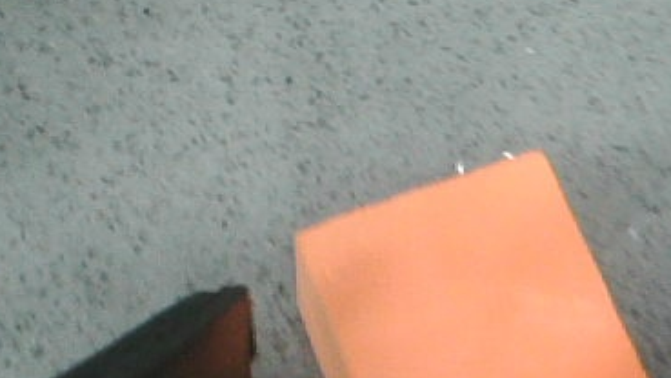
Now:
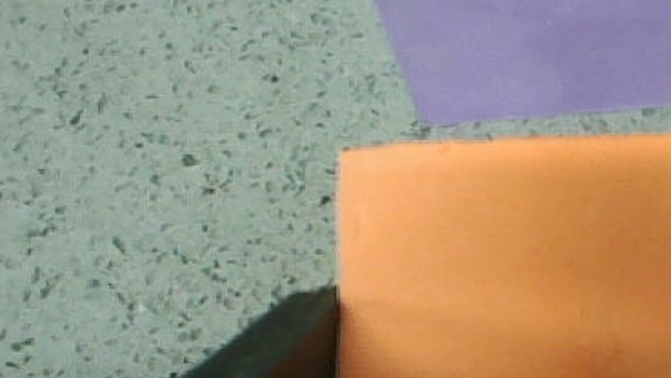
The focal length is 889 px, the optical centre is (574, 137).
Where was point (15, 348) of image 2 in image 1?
out of view
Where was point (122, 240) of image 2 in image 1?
out of view
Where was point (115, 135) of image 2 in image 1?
out of view
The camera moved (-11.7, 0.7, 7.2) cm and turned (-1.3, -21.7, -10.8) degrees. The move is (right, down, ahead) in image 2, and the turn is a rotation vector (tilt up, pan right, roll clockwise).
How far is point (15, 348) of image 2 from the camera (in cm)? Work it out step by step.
Same point in image 1: out of view, so can't triangulate
Depth by eye ≈ 17.6 cm
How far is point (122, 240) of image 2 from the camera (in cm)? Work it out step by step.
Same point in image 1: out of view, so can't triangulate
Depth by eye ≈ 18.5 cm
